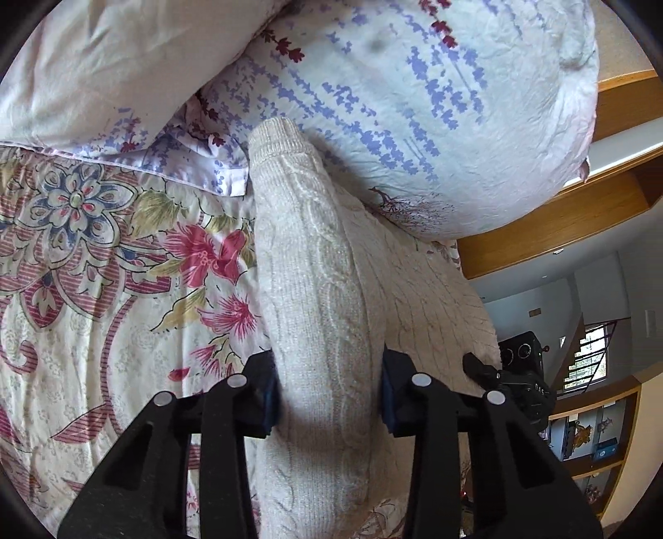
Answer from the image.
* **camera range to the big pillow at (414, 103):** 5 in
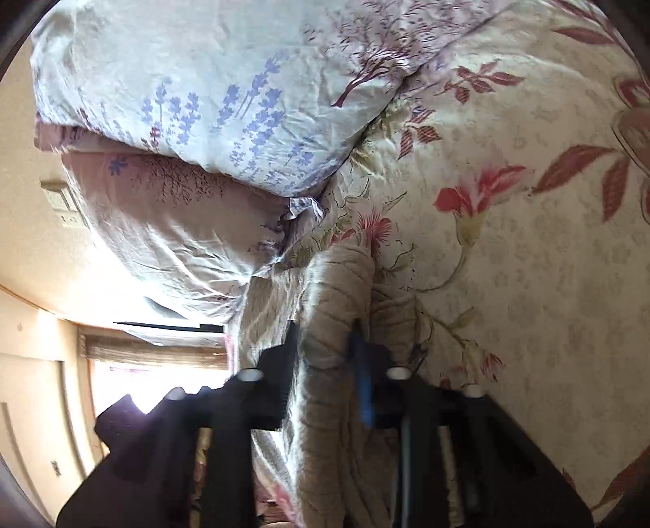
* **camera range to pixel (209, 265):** 10 in
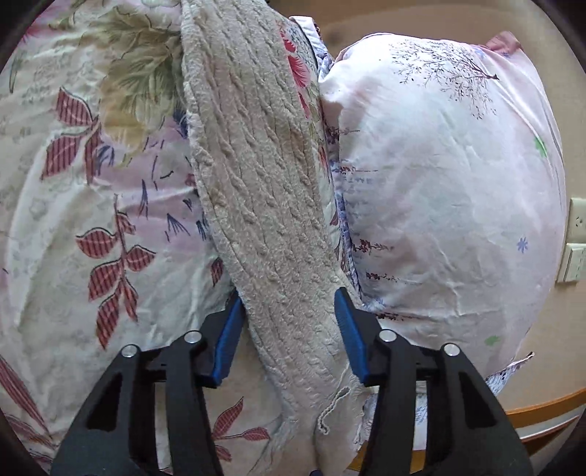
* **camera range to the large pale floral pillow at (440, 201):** 6 in
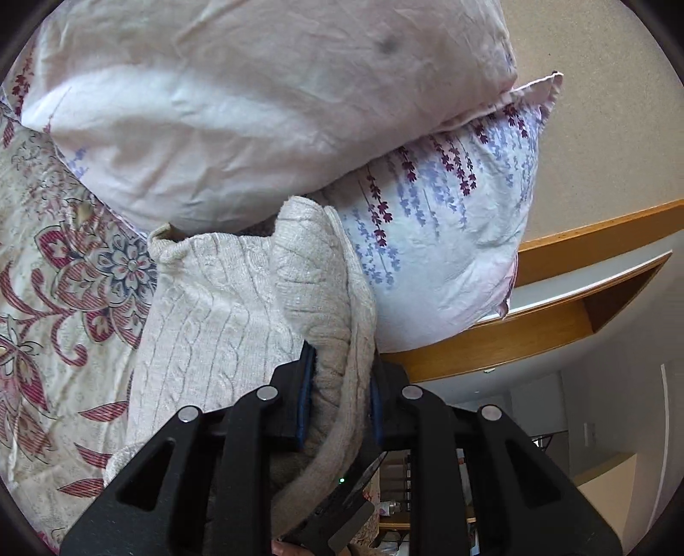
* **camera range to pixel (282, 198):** 7 in
